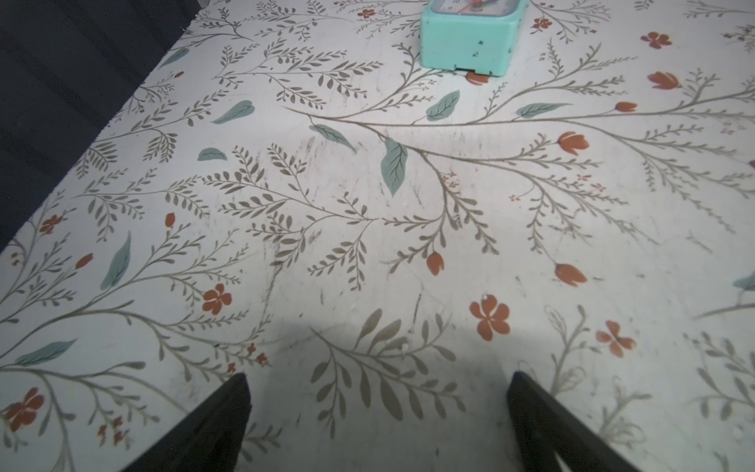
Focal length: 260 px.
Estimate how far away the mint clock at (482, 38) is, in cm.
15.8
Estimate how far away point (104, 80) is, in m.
0.245
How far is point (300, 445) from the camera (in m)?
0.099
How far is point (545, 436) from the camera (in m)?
0.075
